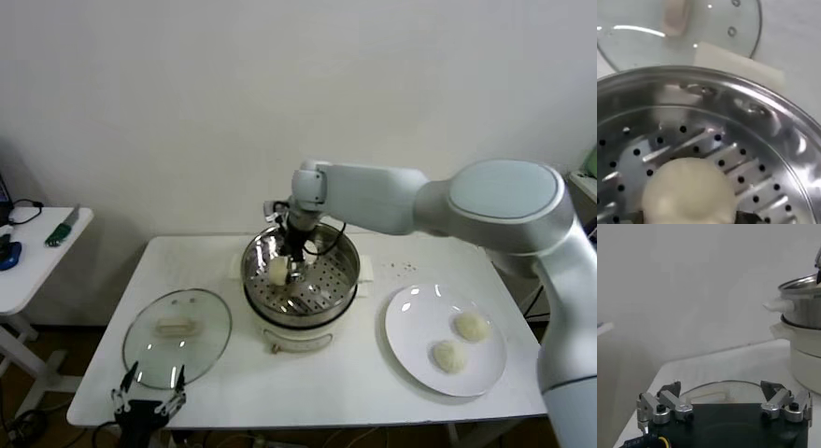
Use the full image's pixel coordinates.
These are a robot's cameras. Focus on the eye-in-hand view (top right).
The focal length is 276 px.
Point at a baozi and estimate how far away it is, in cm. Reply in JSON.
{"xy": [685, 199], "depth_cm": 22.7}
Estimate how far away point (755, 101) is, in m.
0.213
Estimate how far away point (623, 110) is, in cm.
24.7
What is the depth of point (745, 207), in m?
0.263
